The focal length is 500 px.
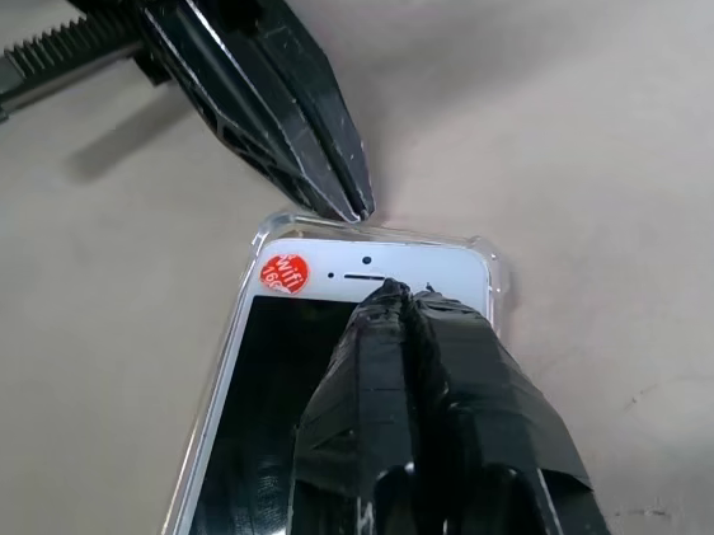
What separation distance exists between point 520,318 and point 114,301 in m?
0.09

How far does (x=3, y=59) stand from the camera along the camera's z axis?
0.11 m

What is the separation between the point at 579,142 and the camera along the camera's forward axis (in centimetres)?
12.4

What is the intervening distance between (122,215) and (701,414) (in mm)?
138

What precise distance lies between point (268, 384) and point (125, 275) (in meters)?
0.05

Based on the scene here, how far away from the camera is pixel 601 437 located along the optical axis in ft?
0.31

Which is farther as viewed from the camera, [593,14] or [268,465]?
[593,14]

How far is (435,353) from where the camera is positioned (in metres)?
0.07

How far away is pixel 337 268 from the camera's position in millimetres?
111

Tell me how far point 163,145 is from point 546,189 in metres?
0.10

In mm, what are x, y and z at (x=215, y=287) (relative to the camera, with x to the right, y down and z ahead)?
(-34, 5, 119)

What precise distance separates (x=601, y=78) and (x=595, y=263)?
54mm

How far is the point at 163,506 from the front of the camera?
0.10 metres

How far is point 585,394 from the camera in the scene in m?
0.10

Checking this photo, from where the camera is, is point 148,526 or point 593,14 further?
point 593,14

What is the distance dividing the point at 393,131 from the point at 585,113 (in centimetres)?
4.9

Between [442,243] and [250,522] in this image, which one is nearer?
[250,522]

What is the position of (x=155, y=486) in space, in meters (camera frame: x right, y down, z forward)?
(-0.042, 0.045, 0.102)

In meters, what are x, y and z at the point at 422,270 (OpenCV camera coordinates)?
(0.014, 0.001, 0.108)

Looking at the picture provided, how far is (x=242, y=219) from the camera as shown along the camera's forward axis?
12.6cm

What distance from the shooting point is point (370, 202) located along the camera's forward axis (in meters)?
0.12
